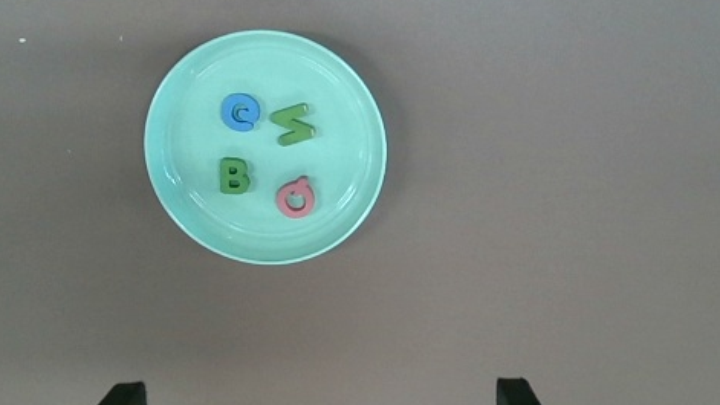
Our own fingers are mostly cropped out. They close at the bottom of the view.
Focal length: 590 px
Prompt: If I wanted my jaws lined up with the sky blue plate @ (268, 149), how far would I slide sideways? Give it in cm.
Response: 6.5 centimeters to the left

Prompt: wrist cam: the sky blue plate @ (268, 149) above or below the jaws' center line, how far
Give it in cm.
Response: 4.2 centimeters up

Prompt: What's the remaining forward stroke to the sky blue plate @ (268, 149)? Give it in cm.
Response: approximately 34.8 centimeters

